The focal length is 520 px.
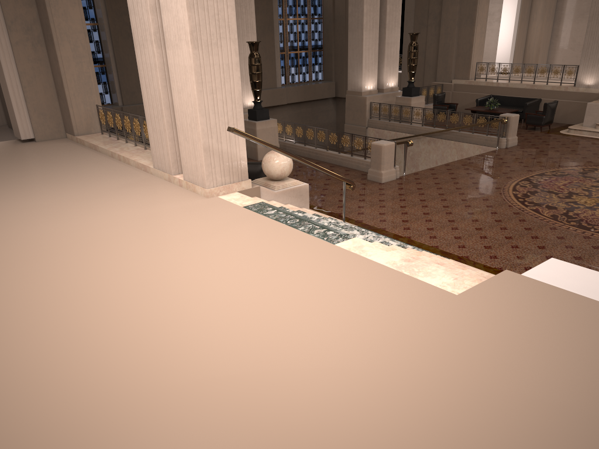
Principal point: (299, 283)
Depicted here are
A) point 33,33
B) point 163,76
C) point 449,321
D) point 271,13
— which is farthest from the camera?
point 271,13

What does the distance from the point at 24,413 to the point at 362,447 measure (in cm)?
210

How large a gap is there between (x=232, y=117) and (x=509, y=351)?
4.99m

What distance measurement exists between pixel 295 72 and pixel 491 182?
15519mm

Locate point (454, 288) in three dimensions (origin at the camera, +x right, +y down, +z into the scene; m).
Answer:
(1.36, 0.04, 4.55)

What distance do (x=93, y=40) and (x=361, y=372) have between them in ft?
61.8

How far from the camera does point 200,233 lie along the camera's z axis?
5.97m

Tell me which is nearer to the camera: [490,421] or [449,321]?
[490,421]

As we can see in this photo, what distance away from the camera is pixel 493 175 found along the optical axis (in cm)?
1136

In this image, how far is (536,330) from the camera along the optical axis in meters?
3.90

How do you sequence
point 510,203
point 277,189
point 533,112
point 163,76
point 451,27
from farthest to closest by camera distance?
point 451,27 → point 533,112 → point 510,203 → point 277,189 → point 163,76

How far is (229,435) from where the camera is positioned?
9.82ft

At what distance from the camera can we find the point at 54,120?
11.5 m

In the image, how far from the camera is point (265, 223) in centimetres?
621

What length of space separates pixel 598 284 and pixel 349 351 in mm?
2749

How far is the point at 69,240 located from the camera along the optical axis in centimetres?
591

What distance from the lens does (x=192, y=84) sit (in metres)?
6.62

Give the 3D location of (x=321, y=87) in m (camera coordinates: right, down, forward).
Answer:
(1.02, -9.06, 23.86)

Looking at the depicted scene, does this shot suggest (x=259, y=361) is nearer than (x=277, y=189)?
Yes

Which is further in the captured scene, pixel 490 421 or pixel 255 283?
pixel 255 283

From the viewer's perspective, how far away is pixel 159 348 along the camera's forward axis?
3841 mm

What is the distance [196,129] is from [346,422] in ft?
16.7

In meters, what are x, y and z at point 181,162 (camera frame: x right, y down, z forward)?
(-1.72, -1.77, 7.54)
